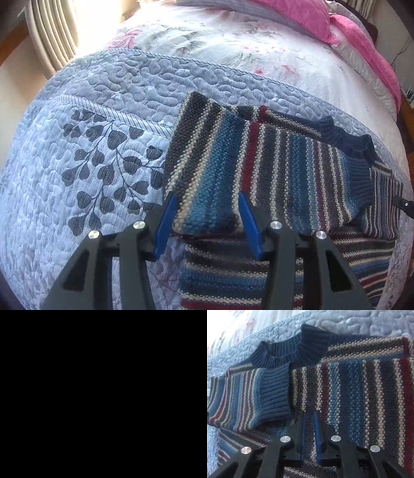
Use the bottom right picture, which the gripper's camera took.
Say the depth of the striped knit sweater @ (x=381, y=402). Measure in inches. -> 5.3 inches
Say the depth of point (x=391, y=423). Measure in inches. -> 5.0 inches
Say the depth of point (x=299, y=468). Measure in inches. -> 6.8 inches
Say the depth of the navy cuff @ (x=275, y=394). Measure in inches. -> 8.2 inches
